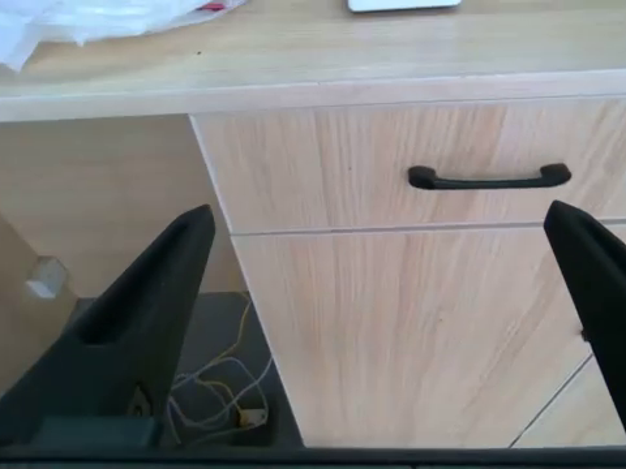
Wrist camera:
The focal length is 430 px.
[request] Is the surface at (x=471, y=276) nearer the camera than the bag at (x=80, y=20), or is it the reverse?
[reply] bag at (x=80, y=20)
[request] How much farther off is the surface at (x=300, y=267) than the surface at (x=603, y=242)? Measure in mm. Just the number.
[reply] 371
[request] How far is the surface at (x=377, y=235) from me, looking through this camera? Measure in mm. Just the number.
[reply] 424
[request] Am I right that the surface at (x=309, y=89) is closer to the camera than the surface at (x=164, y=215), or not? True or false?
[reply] True.
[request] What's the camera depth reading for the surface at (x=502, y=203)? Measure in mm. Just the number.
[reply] 387
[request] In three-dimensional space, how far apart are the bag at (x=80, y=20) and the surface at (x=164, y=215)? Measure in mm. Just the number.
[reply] 820
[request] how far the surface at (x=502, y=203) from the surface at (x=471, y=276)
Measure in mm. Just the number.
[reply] 128
